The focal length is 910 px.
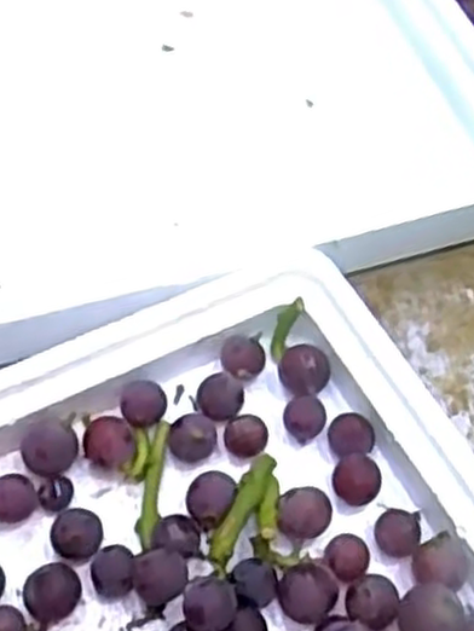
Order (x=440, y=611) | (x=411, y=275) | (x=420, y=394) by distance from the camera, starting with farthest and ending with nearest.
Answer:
(x=411, y=275)
(x=420, y=394)
(x=440, y=611)

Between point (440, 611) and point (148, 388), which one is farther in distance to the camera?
point (148, 388)

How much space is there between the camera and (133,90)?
24.98 inches

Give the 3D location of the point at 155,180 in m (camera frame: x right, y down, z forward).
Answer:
(-0.056, -0.093, 0.624)

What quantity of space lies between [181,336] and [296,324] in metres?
0.062

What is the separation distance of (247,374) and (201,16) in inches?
11.79

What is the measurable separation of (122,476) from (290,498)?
0.085 metres

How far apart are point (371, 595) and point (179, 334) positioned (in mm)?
159

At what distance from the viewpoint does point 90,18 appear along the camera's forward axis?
2.164 ft

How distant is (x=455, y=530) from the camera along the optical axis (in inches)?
16.45

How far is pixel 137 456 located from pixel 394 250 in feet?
0.635

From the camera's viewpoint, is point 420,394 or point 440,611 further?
point 420,394

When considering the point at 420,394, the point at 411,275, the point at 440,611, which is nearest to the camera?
the point at 440,611

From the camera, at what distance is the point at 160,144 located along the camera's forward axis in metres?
0.620

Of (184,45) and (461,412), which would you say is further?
(184,45)

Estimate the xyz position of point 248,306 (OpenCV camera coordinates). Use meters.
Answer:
(0.006, -0.005, 0.479)

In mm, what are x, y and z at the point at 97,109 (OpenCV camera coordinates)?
(-99, -146, 645)

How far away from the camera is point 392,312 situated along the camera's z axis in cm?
52.5

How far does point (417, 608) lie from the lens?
39.2 centimetres

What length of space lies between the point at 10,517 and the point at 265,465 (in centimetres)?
12.0

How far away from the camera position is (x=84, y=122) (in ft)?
2.115

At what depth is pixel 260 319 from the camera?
0.481 m

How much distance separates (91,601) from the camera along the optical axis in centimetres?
42.1
